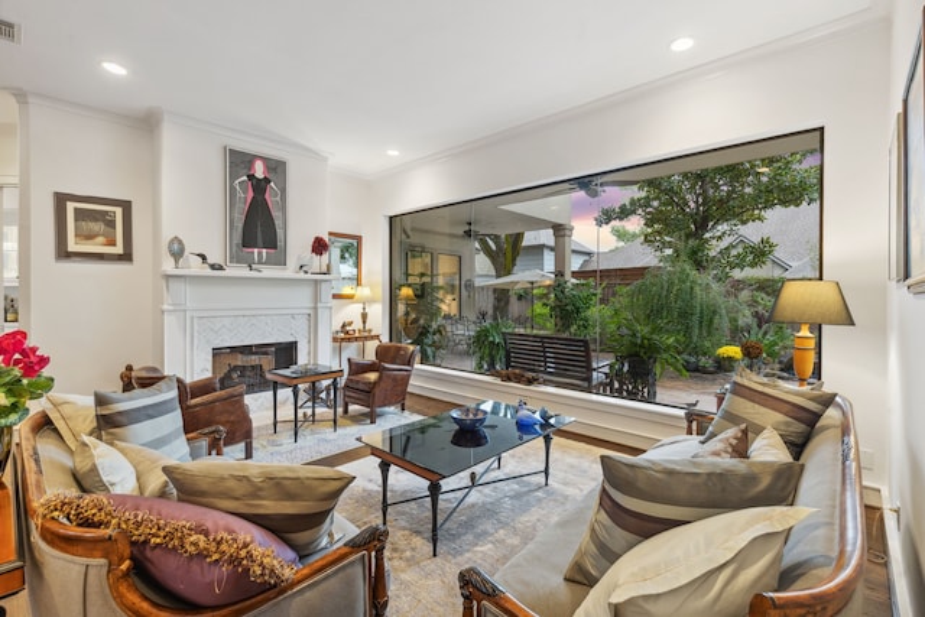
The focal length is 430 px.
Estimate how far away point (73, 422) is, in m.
1.75
